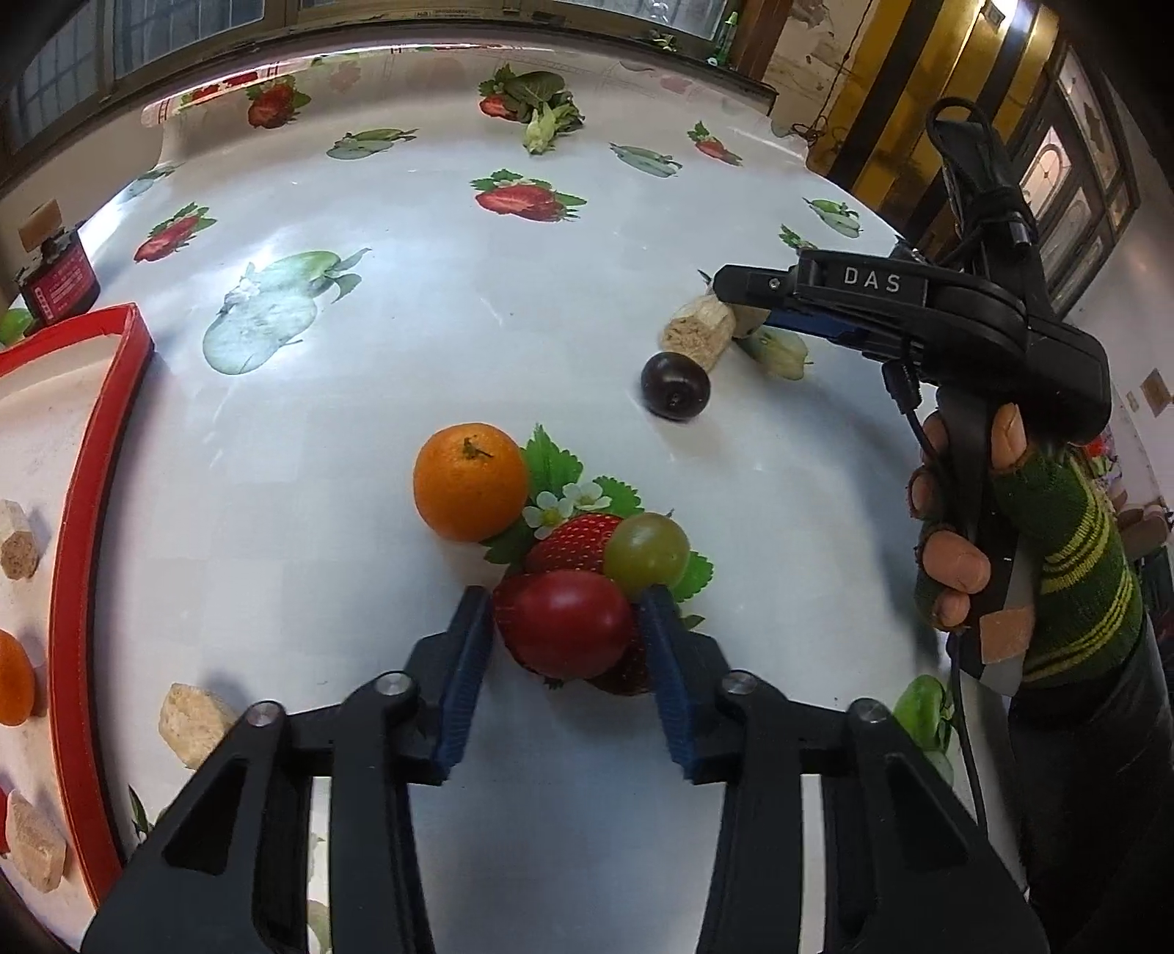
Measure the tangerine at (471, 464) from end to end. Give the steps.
Actual size ≈ 3.4 cm
Endpoints: (471, 423), (471, 541)
Apparent size = 541 − 423 = 118 px
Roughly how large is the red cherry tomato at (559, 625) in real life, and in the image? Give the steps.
Actual size ≈ 3.3 cm
Endpoints: (502, 633), (631, 617)
Apparent size = √((631 − 502)² + (633 − 617)²) = 130 px
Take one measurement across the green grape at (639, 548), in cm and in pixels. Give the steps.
Actual size ≈ 2.4 cm
Endpoints: (617, 526), (675, 583)
Apparent size = √((675 − 617)² + (583 − 526)²) = 81 px
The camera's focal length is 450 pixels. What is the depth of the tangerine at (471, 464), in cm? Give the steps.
Depth = focal length × actual size / apparent size = 450 × 3.4 / 118 = 13.0 cm
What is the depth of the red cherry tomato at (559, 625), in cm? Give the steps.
Depth = focal length × actual size / apparent size = 450 × 3.3 / 130 = 11.4 cm
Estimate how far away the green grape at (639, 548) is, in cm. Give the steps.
Depth = focal length × actual size / apparent size = 450 × 2.4 / 81 = 13.3 cm
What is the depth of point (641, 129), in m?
0.417
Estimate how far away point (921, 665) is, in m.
0.144
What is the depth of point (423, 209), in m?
0.235
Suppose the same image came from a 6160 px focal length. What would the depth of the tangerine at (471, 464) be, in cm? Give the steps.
Depth = focal length × actual size / apparent size = 6160 × 3.4 / 118 = 177.5 cm
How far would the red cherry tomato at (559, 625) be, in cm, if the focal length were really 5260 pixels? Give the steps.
Depth = focal length × actual size / apparent size = 5260 × 3.3 / 130 = 133.5 cm
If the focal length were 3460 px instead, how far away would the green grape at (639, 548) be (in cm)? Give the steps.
Depth = focal length × actual size / apparent size = 3460 × 2.4 / 81 = 102.5 cm
